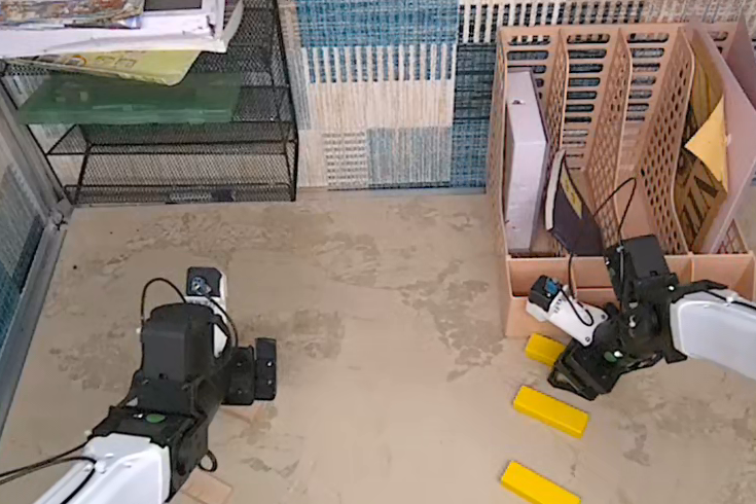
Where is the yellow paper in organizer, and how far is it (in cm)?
(709, 142), 92.3 cm
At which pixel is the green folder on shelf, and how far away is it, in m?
(195, 100), 1.020 m
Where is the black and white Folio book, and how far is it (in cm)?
(187, 8), 81.0 cm
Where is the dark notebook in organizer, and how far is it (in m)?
(577, 223), 1.099 m
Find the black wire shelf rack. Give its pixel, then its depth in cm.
(253, 156), 121.2 cm
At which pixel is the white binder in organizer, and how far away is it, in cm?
(527, 133), 100.7 cm
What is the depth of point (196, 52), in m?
0.851
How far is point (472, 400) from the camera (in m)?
0.992
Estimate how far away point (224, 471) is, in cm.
94.0
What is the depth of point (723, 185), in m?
0.940
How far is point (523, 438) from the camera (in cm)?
96.8
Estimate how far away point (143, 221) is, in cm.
121.4
